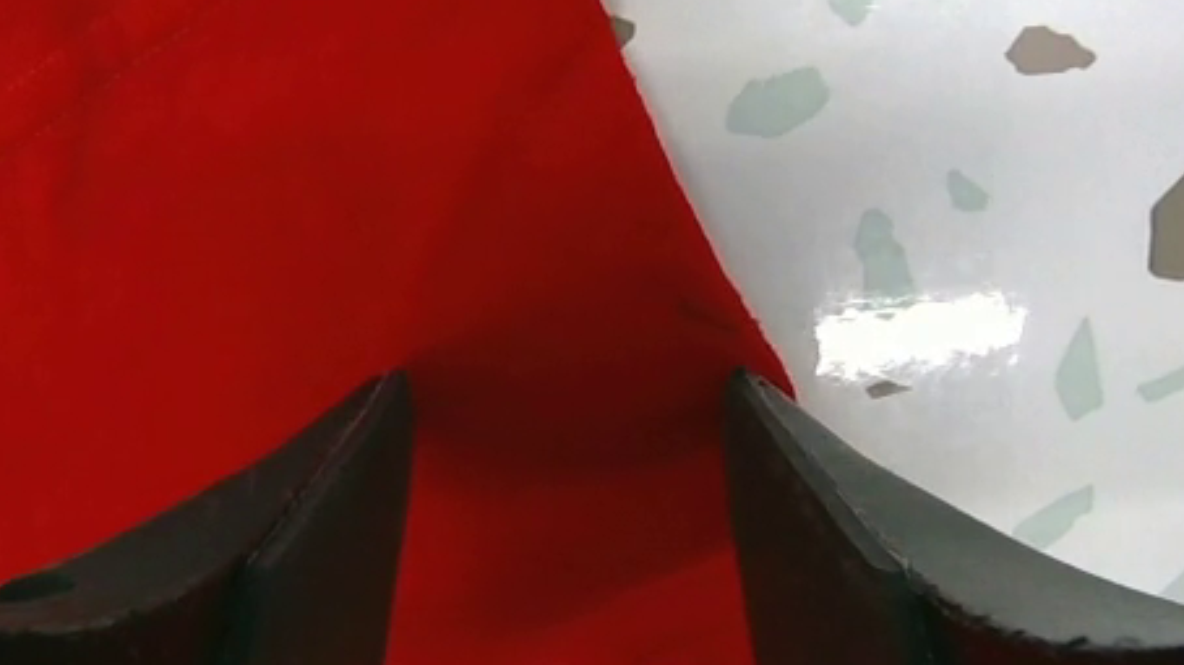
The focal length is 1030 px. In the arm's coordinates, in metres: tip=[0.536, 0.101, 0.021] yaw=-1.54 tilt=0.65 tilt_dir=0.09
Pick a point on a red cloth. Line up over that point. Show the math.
Red cloth: at (277, 129)
Where the gripper would land: (564, 400)
Offset right in the picture ≈ -0.039 m
Offset up in the picture ≈ 0.039 m
Picture right, in the arm's axes = (cos(yaw), sin(yaw)) = (cos(-1.54), sin(-1.54)) = (0.031, -1.000)
Picture up, in the arm's axes = (-sin(yaw), cos(yaw)) = (1.000, 0.031)
Move = offset right · picture right + offset up · picture up = -0.039 · (0.031, -1.000) + 0.039 · (1.000, 0.031) = (0.038, 0.040) m
Target = tip + move = (0.536, 0.101) + (0.038, 0.040) = (0.574, 0.141) m
Distance to move = √(0.038² + 0.040²) = 0.055 m
Lined up before the move (within 0.02 m)? 0.055 ≥ 0.02, so no
